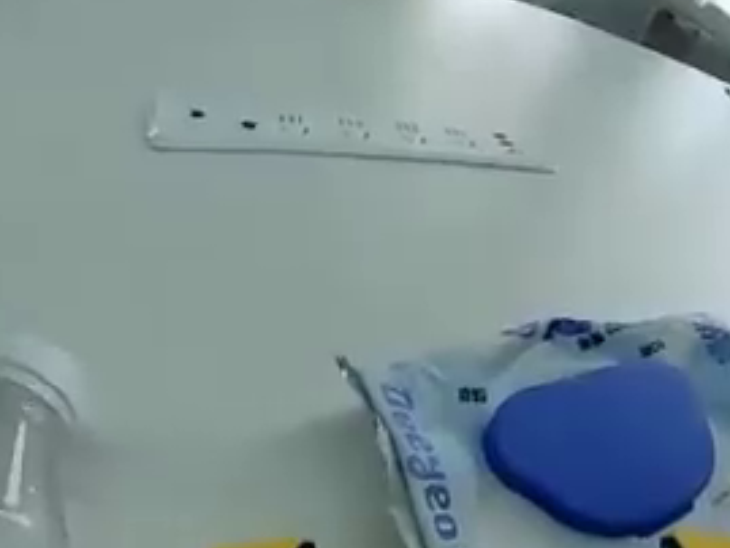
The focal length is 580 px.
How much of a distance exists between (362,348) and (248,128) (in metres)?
0.171

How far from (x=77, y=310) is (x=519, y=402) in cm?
17.9

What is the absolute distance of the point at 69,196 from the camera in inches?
9.87

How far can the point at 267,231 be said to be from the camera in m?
0.272

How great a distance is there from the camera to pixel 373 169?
34.2 cm

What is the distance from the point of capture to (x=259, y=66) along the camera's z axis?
40.8 cm

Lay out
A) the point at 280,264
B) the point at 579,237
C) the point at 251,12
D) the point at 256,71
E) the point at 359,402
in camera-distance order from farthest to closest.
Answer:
the point at 251,12
the point at 256,71
the point at 579,237
the point at 280,264
the point at 359,402

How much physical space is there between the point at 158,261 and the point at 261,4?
390 millimetres

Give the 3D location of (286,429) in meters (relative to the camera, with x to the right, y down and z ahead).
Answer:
(-0.029, 0.054, 0.195)

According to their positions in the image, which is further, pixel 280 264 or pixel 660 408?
pixel 280 264

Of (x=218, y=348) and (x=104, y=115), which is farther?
(x=104, y=115)

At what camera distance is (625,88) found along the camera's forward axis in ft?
2.360

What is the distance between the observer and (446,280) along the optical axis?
281mm

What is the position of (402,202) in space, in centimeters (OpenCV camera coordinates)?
(2.1, -4.1, 32.3)

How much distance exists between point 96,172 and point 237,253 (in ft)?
0.307

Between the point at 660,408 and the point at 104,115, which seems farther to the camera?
the point at 104,115

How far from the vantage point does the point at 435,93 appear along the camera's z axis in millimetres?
462

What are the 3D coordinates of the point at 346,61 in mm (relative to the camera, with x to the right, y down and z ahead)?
(-21, -179, 462)

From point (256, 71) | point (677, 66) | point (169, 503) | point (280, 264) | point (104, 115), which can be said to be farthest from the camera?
point (677, 66)

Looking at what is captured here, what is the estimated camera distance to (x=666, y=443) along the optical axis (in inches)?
8.07

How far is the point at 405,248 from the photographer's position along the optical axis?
29.2 centimetres

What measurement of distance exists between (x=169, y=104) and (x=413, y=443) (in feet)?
0.870

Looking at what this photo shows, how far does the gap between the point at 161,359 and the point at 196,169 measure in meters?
0.126
